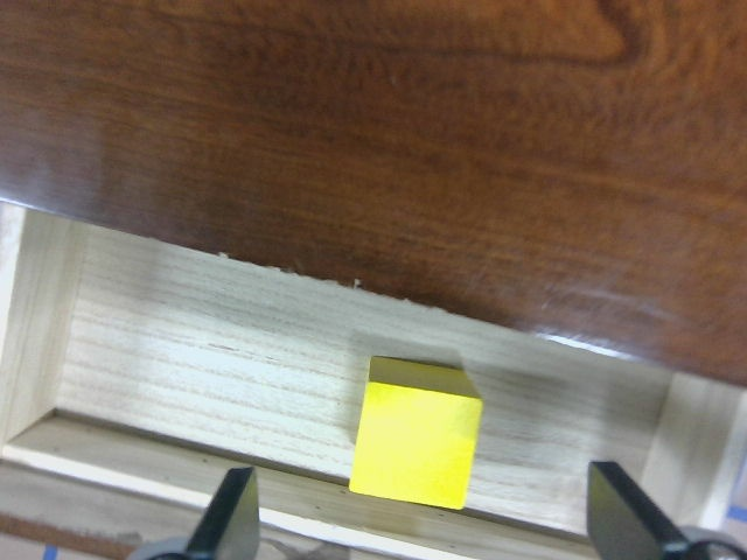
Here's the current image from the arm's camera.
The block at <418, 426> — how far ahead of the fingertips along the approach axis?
Looks like 77 mm.
